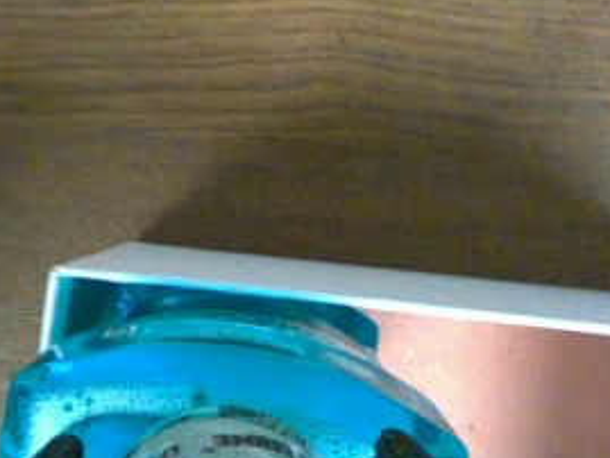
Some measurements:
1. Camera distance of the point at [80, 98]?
24.1 cm
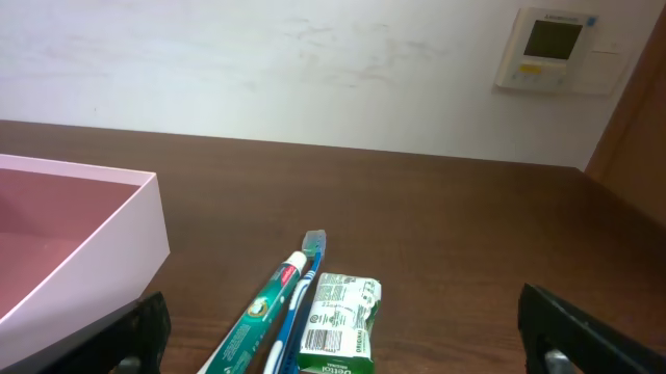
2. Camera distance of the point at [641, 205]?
56.9 cm
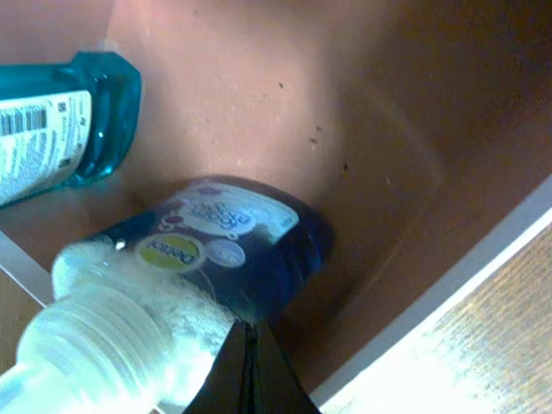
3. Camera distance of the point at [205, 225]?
14.4 cm
